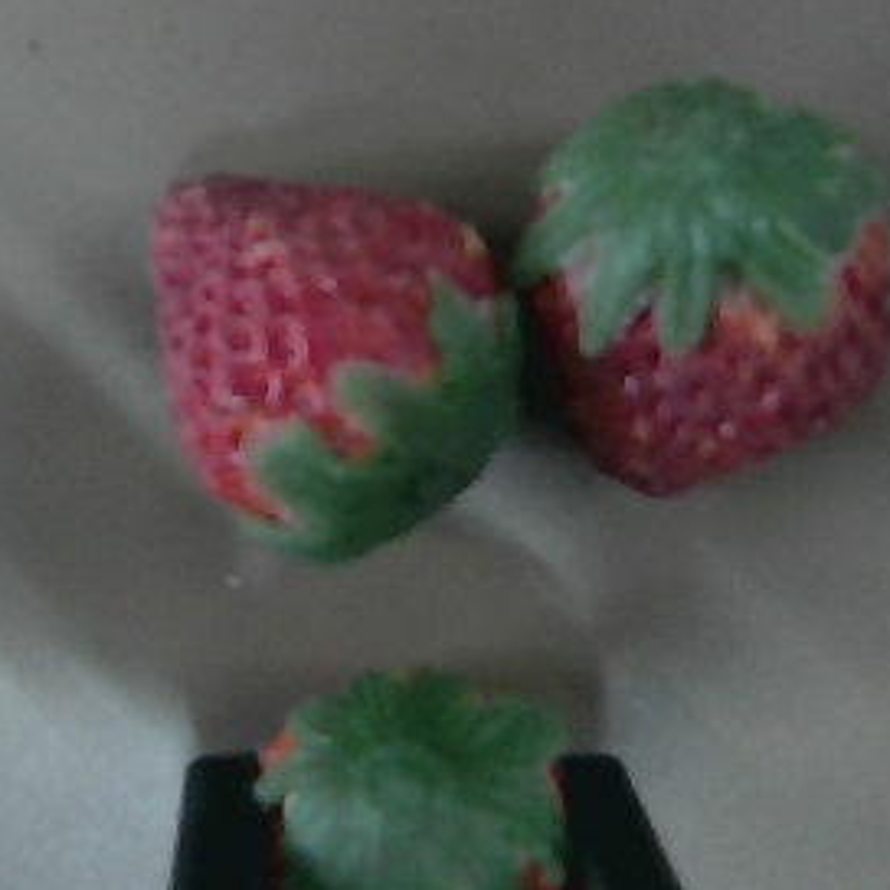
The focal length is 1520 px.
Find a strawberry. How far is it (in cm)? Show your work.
Location: (701, 253)
Edges: (648, 88), (777, 452)
Apparent span = sqrt((777 - 648)^2 + (452 - 88)^2) = 386 px
Physical span: about 3.2 cm
Depth = focal length * physical span / apparent span = 1520 * 3.2 / 386 = 12.6 cm
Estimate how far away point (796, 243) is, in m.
0.119
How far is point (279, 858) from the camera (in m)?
0.140
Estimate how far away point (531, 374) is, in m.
0.138
